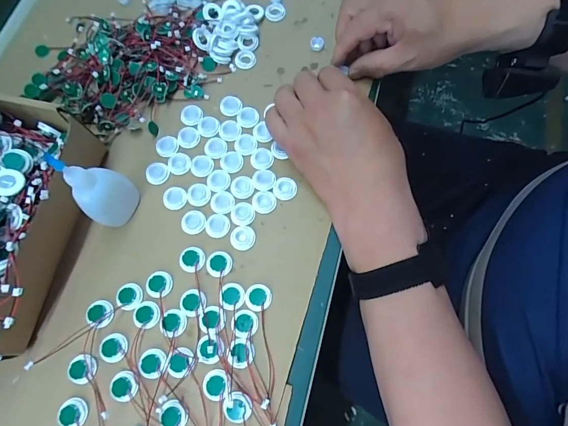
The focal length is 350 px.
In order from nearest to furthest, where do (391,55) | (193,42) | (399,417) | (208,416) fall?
(399,417) < (208,416) < (391,55) < (193,42)

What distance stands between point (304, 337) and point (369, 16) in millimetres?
297

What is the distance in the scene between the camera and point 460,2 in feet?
0.991

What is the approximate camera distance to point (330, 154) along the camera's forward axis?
29.4 centimetres

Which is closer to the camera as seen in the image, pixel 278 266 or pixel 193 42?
pixel 278 266

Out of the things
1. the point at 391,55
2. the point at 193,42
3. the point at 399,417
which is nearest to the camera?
the point at 399,417

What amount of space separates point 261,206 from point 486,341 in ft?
0.748

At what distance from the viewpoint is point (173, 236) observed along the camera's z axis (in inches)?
13.09

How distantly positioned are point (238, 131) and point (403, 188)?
6.85 inches

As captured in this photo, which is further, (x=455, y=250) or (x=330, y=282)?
(x=455, y=250)

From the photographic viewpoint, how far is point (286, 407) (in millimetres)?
280

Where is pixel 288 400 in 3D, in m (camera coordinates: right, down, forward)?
(0.004, 0.153, 0.282)

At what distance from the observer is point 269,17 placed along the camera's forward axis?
1.308 feet

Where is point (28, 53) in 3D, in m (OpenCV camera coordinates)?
(-0.293, -0.183, 0.405)

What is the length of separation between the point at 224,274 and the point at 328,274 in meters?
0.094

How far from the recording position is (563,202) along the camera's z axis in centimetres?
29.7

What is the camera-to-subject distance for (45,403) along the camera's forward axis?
0.295m

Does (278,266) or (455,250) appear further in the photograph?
(455,250)

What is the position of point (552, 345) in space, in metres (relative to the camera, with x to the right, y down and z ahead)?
(0.199, 0.098, 0.251)

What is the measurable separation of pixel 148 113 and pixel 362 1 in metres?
0.243

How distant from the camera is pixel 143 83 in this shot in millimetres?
366

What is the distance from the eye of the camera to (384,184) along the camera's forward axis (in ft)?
0.923

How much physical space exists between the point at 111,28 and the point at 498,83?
1.327 ft
